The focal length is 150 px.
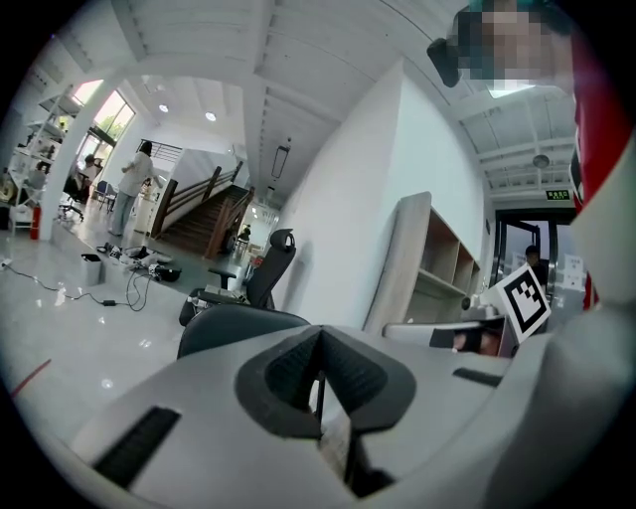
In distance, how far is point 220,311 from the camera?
352mm

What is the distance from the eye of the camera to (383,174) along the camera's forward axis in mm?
528

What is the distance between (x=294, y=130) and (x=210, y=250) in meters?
2.67

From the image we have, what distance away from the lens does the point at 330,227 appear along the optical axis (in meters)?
0.85

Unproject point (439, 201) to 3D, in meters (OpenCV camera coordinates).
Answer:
(0.629, -0.272, 0.633)

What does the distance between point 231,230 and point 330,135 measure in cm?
355.9

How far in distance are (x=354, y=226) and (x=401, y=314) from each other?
38.8 centimetres

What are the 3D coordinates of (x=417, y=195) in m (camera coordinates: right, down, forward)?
(0.347, -0.204, 0.450)

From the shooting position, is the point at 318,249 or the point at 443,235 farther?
the point at 318,249

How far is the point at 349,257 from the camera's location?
0.59 m

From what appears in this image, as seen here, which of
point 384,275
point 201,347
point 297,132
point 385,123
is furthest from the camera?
point 297,132

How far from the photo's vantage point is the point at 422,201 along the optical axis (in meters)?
0.42

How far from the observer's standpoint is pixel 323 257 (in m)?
0.81

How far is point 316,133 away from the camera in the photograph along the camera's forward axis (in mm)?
1952

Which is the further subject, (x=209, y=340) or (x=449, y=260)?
(x=449, y=260)

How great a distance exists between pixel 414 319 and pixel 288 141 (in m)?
3.02

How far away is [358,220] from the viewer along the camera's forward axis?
61.0 cm

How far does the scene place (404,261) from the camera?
1.415ft

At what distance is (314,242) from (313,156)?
2.29 metres

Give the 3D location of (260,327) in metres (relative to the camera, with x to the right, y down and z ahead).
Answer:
(-0.164, 0.210, 0.385)

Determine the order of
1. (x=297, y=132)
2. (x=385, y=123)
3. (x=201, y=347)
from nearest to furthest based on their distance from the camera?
(x=201, y=347) < (x=385, y=123) < (x=297, y=132)

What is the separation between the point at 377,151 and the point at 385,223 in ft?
1.33

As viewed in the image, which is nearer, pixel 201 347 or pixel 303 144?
pixel 201 347
